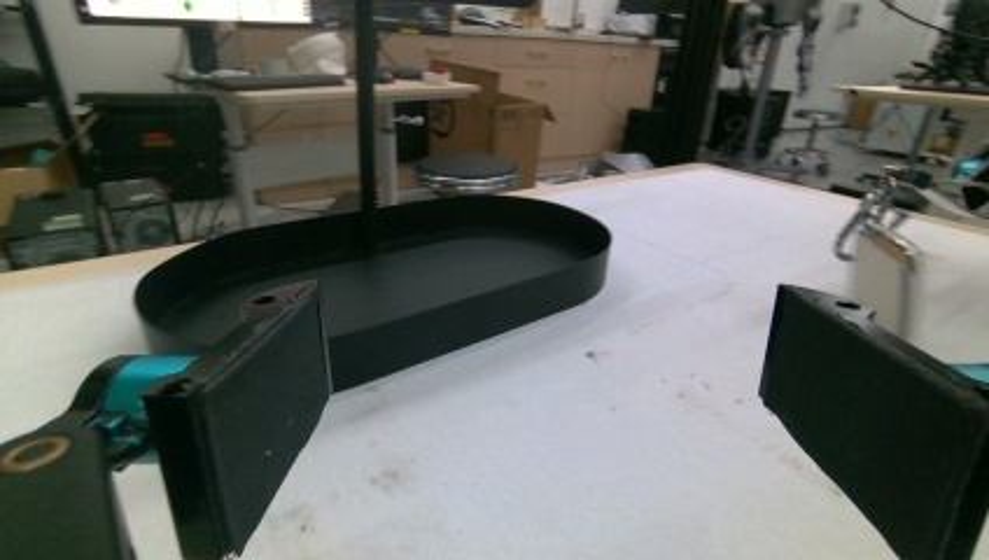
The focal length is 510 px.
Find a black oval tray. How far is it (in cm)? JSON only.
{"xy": [474, 262], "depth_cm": 38.0}
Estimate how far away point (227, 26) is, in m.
1.505
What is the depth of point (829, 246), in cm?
45.1
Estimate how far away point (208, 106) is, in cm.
234.6
